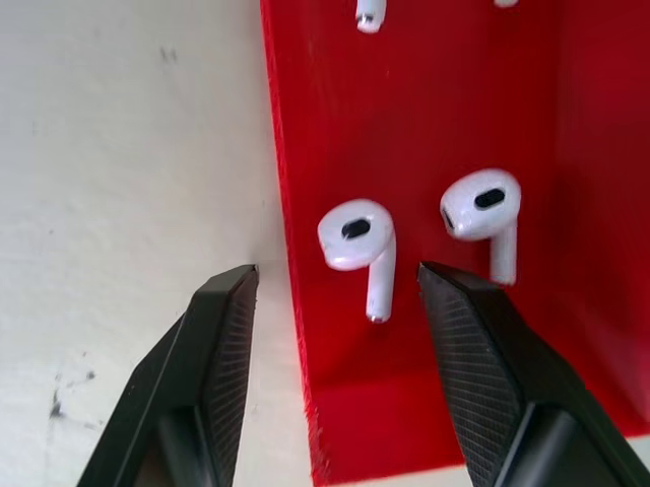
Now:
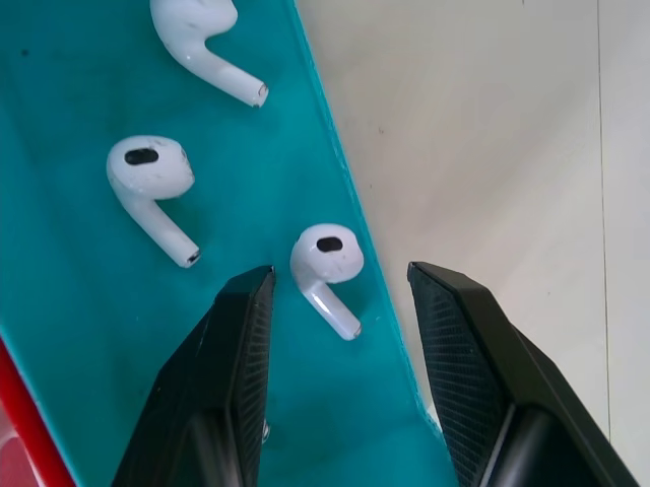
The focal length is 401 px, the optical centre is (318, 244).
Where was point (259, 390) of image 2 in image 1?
on the gripper
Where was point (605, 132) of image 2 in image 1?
out of view
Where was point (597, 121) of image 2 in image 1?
out of view
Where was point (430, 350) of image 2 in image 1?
on the gripper
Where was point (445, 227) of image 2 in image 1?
out of view
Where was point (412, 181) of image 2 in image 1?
out of view
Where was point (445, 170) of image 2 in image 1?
out of view
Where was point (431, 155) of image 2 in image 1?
out of view
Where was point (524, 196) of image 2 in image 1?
out of view
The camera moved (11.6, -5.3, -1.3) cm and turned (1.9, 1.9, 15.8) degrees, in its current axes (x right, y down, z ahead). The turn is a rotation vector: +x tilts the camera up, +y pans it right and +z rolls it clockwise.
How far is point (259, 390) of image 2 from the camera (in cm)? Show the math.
Same point in image 1: it moves with the camera, so can't triangulate
Depth: about 7.3 cm
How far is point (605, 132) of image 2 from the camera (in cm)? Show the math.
Same point in image 1: out of view, so can't triangulate
Depth: about 16.1 cm
